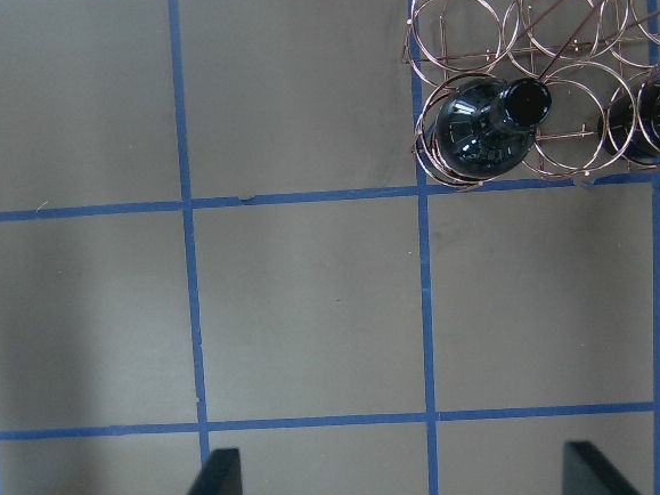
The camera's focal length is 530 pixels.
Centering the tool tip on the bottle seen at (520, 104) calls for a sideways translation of 7 cm to the right.
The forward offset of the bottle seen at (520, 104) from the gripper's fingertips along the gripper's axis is 14 cm.
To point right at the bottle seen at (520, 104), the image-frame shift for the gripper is up.
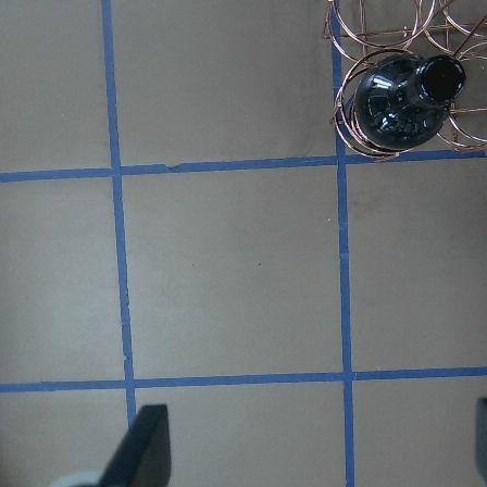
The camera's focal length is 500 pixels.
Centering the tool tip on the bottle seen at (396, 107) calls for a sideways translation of 7 cm to the right.
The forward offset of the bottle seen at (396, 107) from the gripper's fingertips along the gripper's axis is 20 cm.
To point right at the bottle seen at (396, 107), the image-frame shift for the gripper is up.
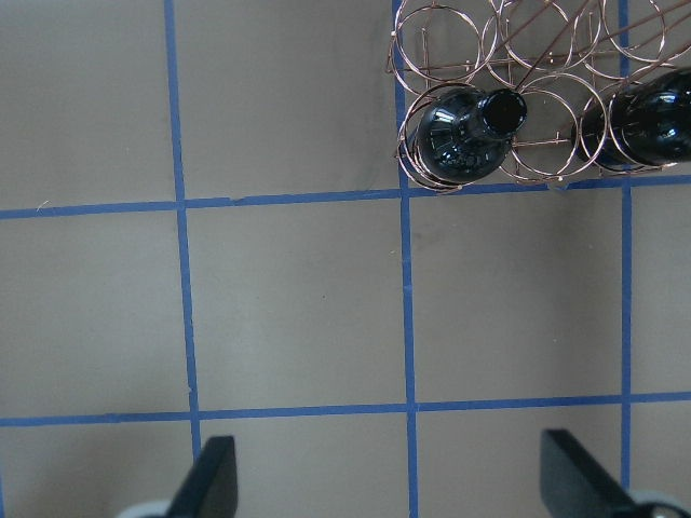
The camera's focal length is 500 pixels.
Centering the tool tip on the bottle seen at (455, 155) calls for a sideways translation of 7 cm to the right.
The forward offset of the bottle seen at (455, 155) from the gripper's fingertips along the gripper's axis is 22 cm.
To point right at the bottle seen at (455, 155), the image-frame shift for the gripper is up.
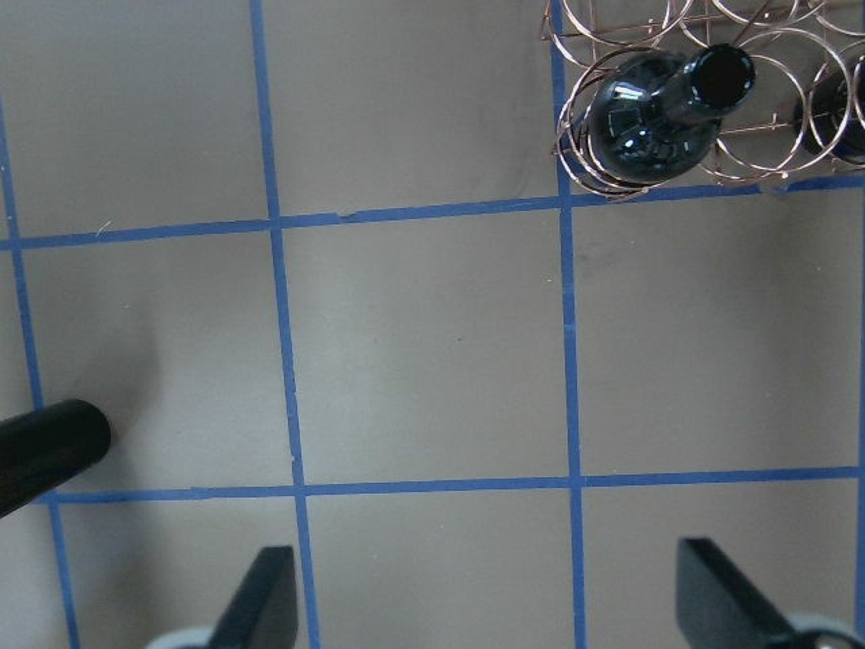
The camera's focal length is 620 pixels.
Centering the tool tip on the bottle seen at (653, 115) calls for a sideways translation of 10 cm to the right.
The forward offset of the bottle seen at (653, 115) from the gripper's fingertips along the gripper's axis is 17 cm.
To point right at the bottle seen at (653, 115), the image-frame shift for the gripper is up.
